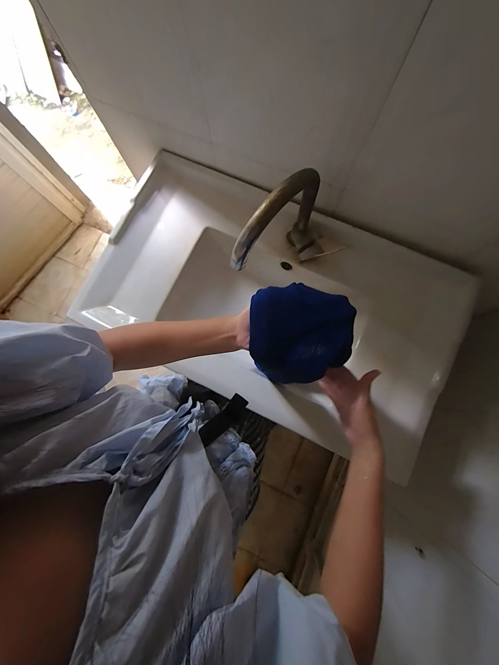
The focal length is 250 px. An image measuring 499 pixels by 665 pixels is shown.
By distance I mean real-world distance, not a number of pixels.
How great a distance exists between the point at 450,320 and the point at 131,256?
0.731 metres

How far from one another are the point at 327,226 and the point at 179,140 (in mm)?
398

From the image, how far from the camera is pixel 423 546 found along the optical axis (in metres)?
0.573

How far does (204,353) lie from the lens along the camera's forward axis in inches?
14.76

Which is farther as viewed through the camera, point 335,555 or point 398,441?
point 398,441

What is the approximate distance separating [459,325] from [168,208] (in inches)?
28.12

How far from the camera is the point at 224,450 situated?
39.9 centimetres

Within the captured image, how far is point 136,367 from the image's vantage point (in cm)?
37.5

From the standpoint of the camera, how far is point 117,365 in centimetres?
35.5

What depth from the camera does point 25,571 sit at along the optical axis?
0.134 m

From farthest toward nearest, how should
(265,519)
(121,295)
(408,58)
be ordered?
(265,519)
(121,295)
(408,58)

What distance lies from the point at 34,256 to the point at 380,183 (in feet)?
5.363

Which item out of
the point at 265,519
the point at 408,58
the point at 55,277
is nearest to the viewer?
the point at 408,58

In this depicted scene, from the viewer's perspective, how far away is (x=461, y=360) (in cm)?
66.0

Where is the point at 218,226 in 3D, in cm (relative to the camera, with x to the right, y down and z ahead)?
(-7.8, -26.5, 62.9)

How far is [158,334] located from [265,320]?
15.1cm

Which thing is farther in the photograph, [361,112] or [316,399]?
[316,399]

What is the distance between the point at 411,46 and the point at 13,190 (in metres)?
1.496

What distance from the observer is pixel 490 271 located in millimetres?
538

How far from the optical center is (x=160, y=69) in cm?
47.5

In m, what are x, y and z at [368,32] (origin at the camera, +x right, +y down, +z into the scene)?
(0.147, -0.370, 0.312)

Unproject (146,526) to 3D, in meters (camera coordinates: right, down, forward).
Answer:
(-0.074, 0.139, 0.181)

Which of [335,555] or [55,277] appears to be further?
[55,277]
